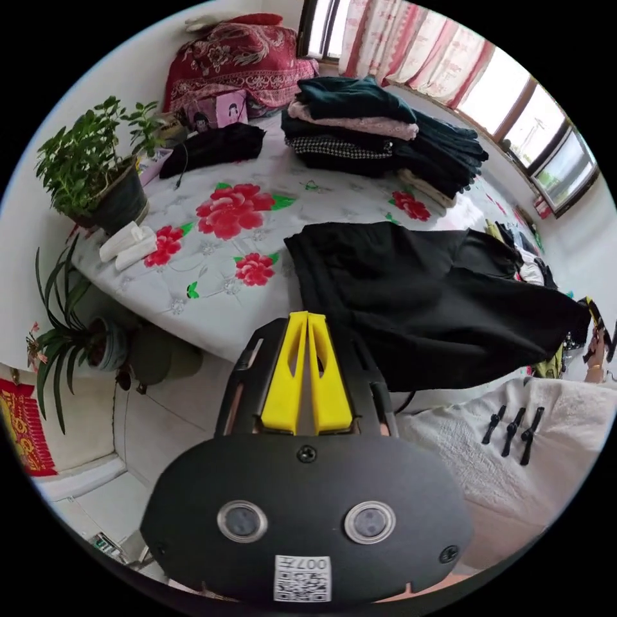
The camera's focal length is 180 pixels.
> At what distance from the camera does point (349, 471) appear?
1.6 inches
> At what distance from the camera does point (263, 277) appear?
13.3 inches
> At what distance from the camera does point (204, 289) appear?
12.3 inches
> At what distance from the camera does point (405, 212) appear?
18.2 inches
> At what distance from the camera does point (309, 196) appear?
16.7 inches
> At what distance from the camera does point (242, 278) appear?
13.0 inches
